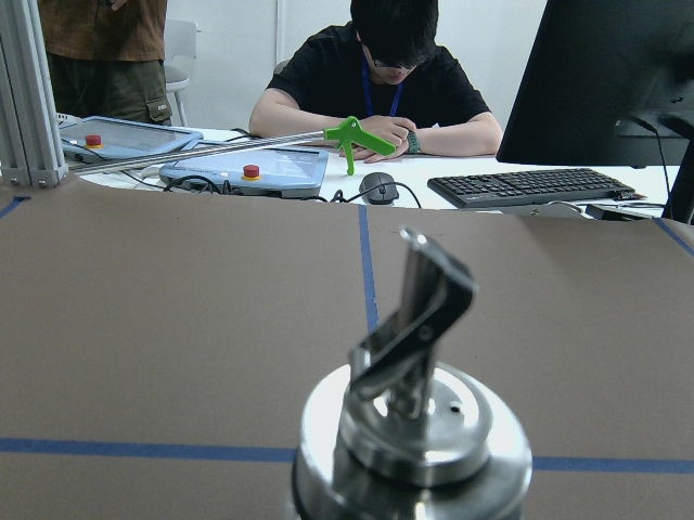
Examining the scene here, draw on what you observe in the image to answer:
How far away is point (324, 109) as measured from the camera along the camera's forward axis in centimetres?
128.3

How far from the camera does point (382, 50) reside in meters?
1.122

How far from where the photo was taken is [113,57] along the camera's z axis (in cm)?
145.0

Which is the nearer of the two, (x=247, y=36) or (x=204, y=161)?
(x=204, y=161)

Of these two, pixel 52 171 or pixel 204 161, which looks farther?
pixel 204 161

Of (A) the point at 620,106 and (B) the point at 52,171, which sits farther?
(A) the point at 620,106

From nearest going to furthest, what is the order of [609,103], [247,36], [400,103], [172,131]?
1. [609,103]
2. [172,131]
3. [400,103]
4. [247,36]

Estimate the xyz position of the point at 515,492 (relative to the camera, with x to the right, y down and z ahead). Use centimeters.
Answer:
(3.4, 4.8, 10.3)

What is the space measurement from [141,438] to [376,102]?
1.137 m

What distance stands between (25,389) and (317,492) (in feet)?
1.018

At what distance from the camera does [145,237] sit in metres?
0.527

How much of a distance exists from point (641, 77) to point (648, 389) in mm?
530

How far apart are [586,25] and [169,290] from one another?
615 millimetres

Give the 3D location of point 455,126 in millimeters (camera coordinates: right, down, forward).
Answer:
(267, -328, 1243)

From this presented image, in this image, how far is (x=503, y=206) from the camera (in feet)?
3.173

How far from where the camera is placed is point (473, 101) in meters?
1.296

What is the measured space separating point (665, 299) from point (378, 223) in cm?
31.3

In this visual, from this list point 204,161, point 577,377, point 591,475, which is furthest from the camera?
point 204,161

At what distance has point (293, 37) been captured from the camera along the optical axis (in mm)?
2294

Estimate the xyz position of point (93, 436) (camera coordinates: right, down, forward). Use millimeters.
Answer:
(-153, 107, 301)

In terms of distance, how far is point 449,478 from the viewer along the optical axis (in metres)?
0.099

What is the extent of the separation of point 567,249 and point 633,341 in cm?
17.4

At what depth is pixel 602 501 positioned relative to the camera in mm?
293
